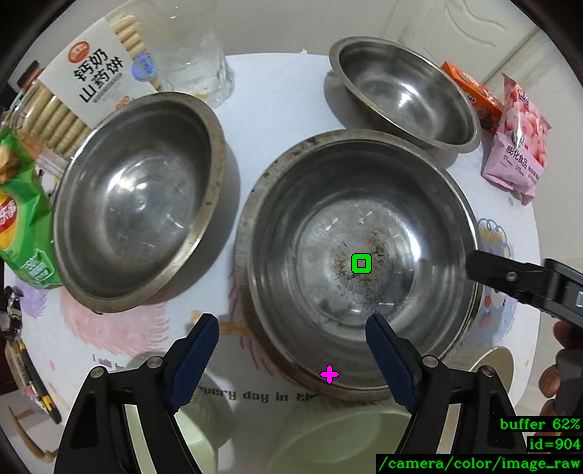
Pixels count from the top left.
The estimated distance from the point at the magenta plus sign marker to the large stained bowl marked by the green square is 9.2 cm.
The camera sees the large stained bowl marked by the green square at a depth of 17.7 cm.
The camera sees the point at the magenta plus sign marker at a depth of 12.5 cm.
